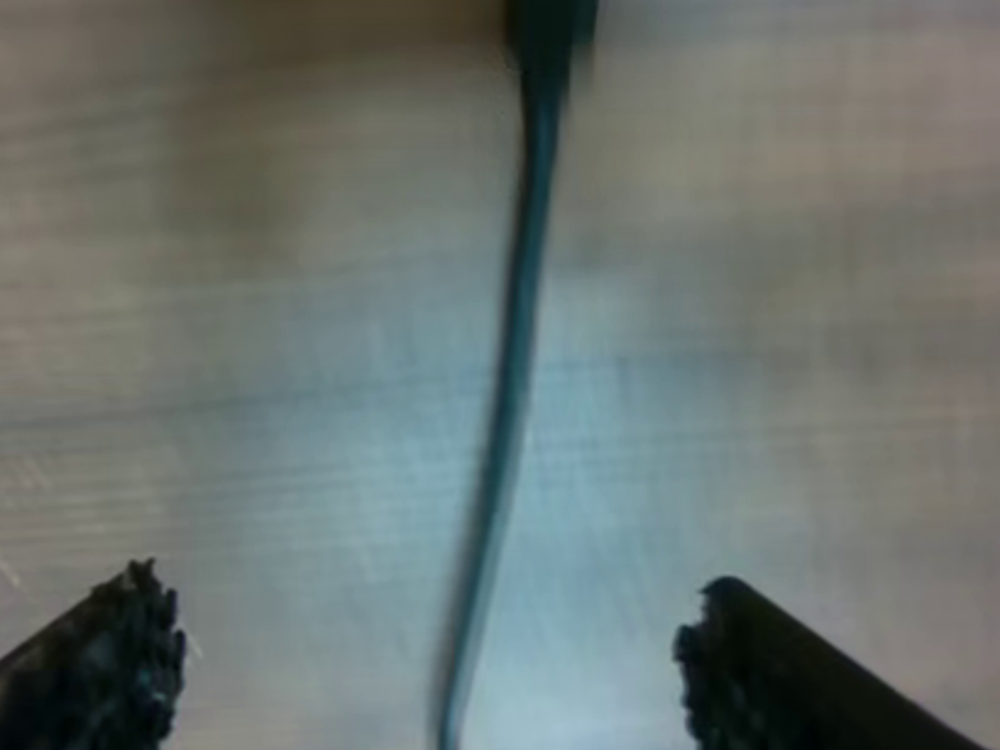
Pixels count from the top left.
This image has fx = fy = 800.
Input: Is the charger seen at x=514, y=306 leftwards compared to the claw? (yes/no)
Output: No
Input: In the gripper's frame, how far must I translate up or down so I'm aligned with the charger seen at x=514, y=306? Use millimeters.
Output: Shift 20 millimeters up.
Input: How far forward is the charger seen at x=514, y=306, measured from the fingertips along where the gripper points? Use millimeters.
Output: 47 millimeters from the fingertips.
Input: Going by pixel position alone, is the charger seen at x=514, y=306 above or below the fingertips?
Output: The charger seen at x=514, y=306 appears above the fingertips in the image.
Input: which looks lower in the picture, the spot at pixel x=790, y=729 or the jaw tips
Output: The spot at pixel x=790, y=729 is lower in the picture.
